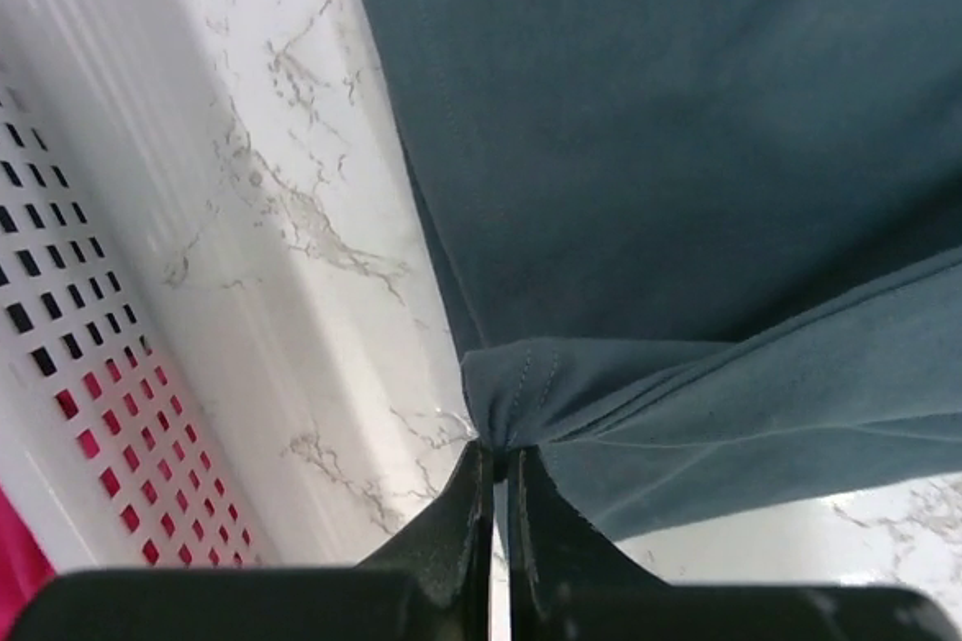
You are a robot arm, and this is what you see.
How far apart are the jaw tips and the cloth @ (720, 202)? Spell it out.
eleven centimetres
